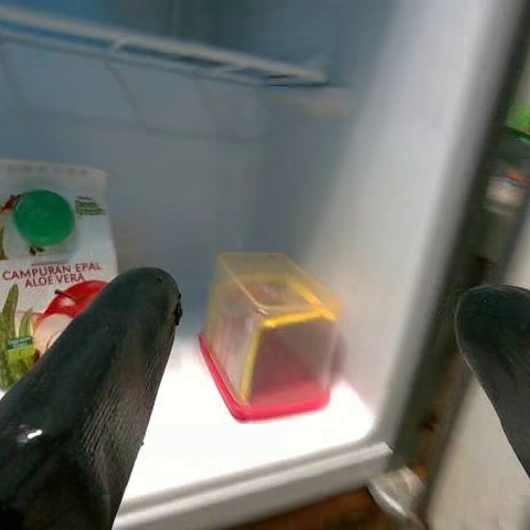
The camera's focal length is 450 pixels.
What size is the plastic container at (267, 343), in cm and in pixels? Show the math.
Physical size: about 10.7 cm
Edges: (262, 419), (274, 254)
Size in the image = sqrt((274 - 262)^2 + (419 - 254)^2) = 165 px
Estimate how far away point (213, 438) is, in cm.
23.4
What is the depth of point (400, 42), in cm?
22.9
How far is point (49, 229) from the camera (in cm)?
23.9
